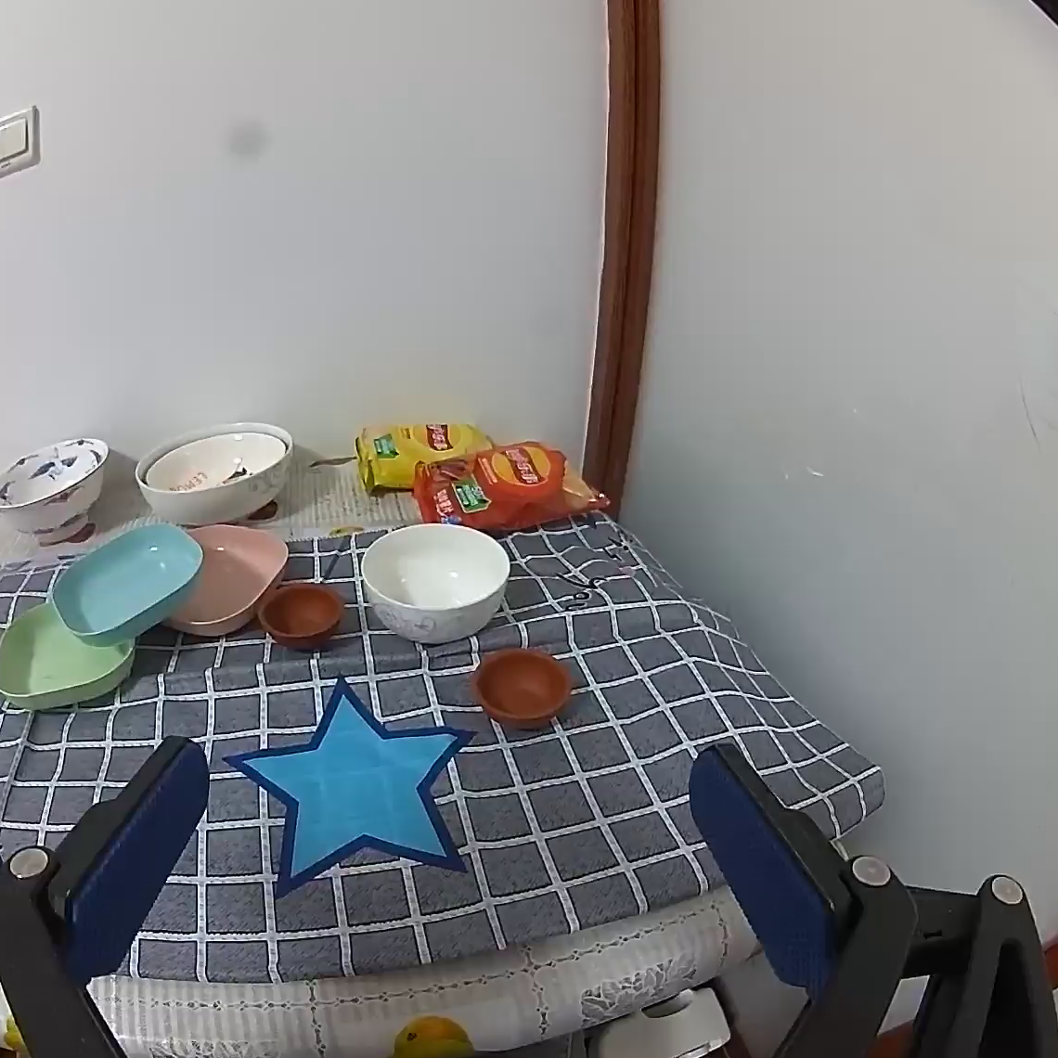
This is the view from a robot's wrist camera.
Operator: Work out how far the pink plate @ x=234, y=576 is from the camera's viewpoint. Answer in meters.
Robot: 0.536 m
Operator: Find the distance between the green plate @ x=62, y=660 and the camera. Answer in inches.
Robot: 16.9 in
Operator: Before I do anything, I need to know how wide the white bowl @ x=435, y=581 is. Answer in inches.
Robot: 4.8 in
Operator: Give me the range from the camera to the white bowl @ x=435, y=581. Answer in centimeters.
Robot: 51.1 cm
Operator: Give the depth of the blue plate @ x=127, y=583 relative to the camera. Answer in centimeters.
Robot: 47.8 cm
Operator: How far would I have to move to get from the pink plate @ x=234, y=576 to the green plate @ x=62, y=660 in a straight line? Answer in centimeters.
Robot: 19.1 cm
